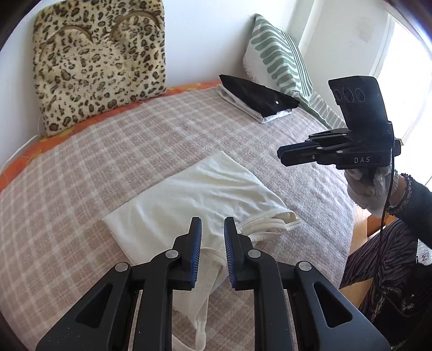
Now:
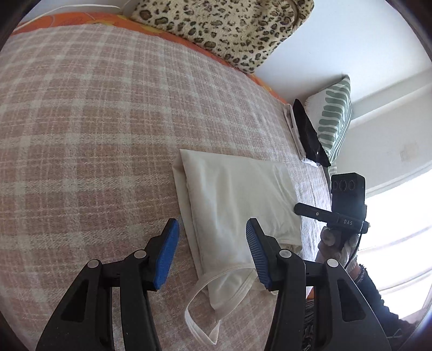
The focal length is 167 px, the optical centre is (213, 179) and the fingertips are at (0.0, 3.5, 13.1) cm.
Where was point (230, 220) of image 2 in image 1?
[159, 244]
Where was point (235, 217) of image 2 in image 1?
[160, 237]
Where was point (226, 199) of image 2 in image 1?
[147, 230]
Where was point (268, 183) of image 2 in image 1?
[194, 186]
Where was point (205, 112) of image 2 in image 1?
[123, 170]
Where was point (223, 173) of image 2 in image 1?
[135, 211]
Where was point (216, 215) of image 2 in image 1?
[143, 250]
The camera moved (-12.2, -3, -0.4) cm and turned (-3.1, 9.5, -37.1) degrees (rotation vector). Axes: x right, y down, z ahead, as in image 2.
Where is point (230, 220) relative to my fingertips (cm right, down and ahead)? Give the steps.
Same point in image 1: (159, 244)
Lens distortion: too large to triangulate
Depth ≈ 14.3 cm
Right of the camera ≈ 1.5 cm
Down from the camera ≈ 3.7 cm
Offset = (right, down, depth) - fingertips = (1.5, 3.7, 14.3) - (0.0, 3.5, 13.1) = (1.5, 0.2, 1.2) cm
Between the fingers? maybe
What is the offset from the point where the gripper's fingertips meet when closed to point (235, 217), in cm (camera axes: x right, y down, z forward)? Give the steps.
Same point in image 1: (160, 237)
Lens distortion: too large to triangulate
Depth ≈ 14.9 cm
Right of the camera ≈ 2.1 cm
Down from the camera ≈ 3.5 cm
Offset = (right, down, depth) - fingertips = (2.1, 3.5, 14.9) - (0.0, 3.5, 13.1) = (2.1, 0.0, 1.8) cm
Between the fingers? no
